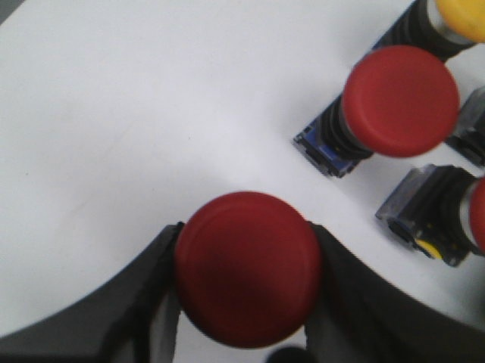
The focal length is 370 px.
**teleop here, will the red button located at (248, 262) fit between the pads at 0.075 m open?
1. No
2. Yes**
2. Yes

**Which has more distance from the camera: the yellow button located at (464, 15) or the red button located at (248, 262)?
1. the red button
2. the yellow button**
2. the yellow button

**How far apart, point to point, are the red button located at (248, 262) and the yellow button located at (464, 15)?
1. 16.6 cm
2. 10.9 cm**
2. 10.9 cm

